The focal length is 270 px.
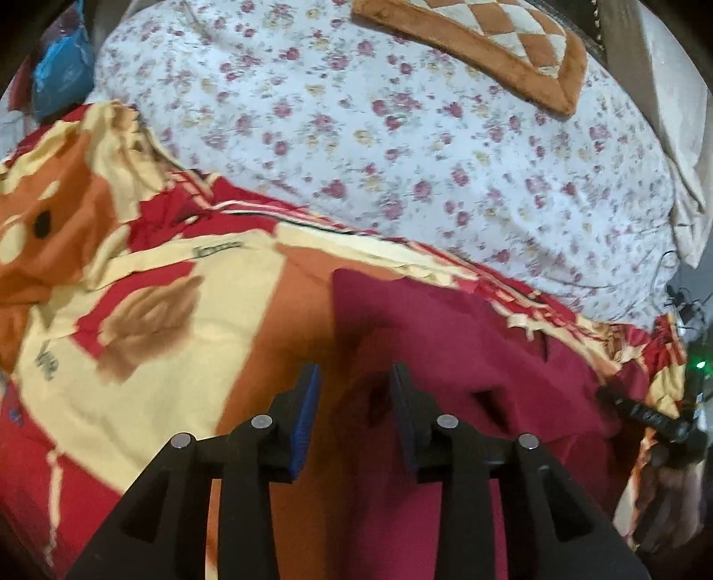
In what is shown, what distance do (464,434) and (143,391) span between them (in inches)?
7.12

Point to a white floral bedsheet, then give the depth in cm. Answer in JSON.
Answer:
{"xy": [401, 133], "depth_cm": 31.6}

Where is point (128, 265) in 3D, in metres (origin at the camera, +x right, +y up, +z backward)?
(-0.232, 0.034, -0.206)

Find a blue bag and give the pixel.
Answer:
(62,67)

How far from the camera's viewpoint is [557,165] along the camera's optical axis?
0.341 metres

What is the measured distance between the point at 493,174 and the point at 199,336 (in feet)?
1.345

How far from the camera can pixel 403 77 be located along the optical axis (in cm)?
29.0

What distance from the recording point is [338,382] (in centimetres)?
18.9

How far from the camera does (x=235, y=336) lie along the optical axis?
18.6 centimetres

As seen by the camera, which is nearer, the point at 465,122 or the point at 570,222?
the point at 465,122

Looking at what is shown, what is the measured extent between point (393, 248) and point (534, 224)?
23.6cm

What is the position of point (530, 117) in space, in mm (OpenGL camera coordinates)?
(283, 296, -306)

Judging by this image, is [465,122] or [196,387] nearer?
[196,387]

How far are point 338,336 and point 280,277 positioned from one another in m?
0.083

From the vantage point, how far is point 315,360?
197mm

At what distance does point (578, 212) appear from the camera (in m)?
0.361

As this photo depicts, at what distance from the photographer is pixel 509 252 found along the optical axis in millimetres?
367

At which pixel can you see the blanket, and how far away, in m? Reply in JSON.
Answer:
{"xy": [178, 312], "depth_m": 0.178}

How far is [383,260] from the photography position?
32.8 cm

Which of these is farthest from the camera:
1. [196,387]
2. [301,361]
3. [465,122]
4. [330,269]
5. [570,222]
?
[570,222]
